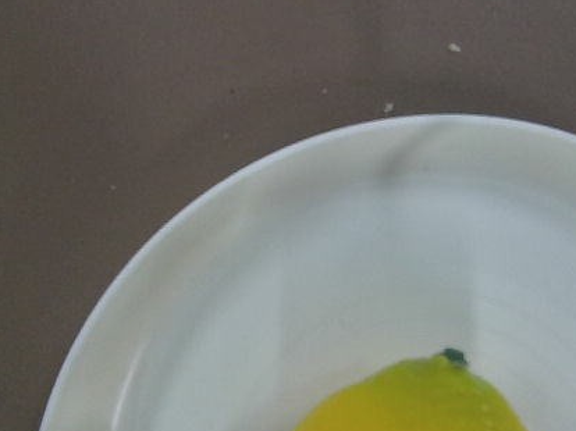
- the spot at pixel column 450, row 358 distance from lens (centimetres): 13
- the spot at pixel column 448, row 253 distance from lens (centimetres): 16
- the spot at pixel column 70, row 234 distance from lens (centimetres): 16
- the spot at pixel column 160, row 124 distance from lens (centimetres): 16
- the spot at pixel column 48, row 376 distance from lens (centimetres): 16
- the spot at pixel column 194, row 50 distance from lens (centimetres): 16
